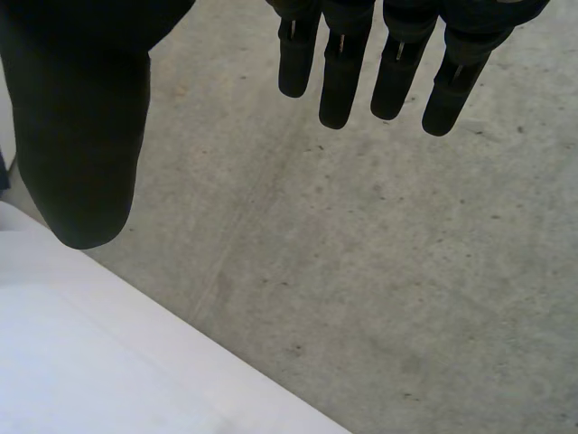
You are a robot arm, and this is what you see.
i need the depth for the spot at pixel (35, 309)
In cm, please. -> 53.1 centimetres.
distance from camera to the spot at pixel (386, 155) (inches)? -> 25.3 inches.
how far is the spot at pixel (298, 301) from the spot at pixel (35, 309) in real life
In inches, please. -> 16.6 inches.
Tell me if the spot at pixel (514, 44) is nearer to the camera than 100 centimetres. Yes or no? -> Yes.
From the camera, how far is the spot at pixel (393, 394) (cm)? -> 61.1 centimetres.
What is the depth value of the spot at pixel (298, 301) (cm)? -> 66.1 centimetres.
